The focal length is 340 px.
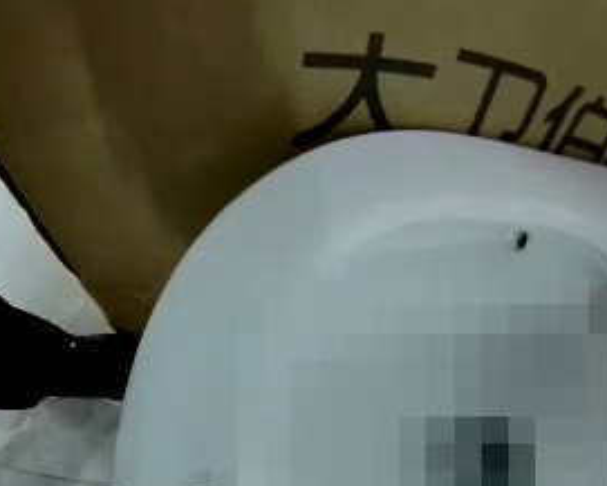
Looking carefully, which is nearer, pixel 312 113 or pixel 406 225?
pixel 406 225

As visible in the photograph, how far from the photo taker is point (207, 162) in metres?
0.231

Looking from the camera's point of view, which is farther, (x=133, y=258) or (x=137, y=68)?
(x=133, y=258)

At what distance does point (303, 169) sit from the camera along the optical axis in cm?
16.8

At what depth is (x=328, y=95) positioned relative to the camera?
8.31 inches

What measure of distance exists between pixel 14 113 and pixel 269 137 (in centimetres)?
16.7

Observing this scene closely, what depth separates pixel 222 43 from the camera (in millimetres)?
176

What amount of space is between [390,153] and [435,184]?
3.0 cm

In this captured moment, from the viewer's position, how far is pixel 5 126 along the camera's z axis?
169mm

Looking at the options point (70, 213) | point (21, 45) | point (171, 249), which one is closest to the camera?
point (21, 45)

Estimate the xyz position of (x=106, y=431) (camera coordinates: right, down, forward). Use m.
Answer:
(-0.282, 0.283, 0.393)

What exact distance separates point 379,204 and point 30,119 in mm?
215

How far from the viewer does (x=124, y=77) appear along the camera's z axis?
0.173 m

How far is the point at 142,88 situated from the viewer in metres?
0.181

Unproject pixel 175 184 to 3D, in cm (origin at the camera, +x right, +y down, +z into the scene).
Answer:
(-9.0, -4.6, 24.0)

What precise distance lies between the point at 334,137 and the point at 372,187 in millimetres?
65

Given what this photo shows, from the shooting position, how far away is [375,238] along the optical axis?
0.599 ft

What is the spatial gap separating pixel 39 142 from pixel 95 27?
9.2cm

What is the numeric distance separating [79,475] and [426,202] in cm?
54.3

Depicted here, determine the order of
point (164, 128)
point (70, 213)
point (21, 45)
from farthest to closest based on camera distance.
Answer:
point (70, 213), point (164, 128), point (21, 45)

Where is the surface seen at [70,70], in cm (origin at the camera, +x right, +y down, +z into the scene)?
(-11.9, -10.8, 15.9)

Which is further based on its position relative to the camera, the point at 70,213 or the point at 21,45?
the point at 70,213

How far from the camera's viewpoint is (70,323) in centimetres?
47.9
